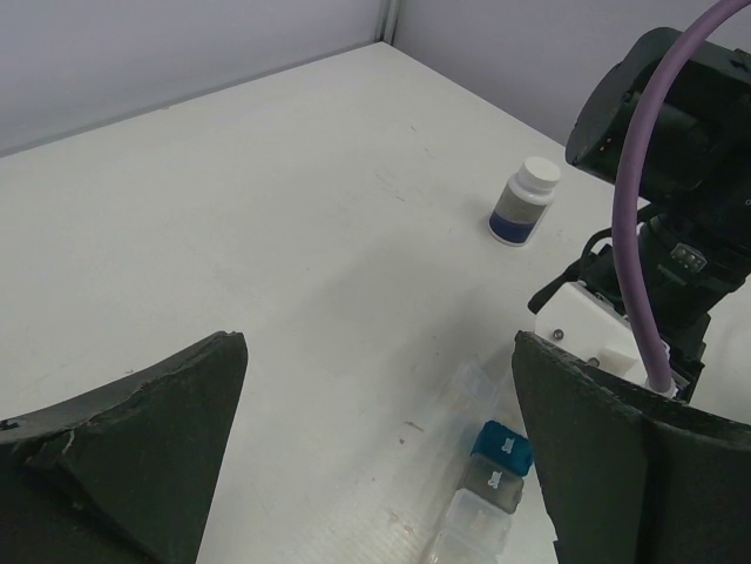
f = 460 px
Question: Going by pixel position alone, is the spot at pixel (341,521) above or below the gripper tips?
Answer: below

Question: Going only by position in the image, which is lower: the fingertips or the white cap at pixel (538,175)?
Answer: the fingertips

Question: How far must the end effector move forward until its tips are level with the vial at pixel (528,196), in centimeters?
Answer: ~27.7 cm

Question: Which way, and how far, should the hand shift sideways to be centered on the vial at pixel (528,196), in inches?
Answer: 5.8 in right

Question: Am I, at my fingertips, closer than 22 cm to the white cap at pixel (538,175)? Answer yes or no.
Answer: no

